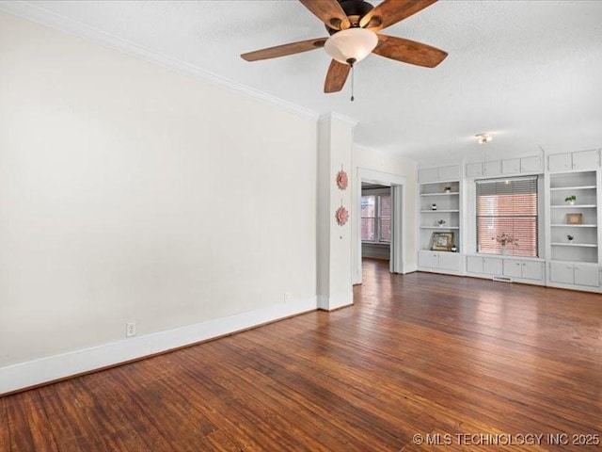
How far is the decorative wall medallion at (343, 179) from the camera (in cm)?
461.7
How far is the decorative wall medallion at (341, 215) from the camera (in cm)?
461.7
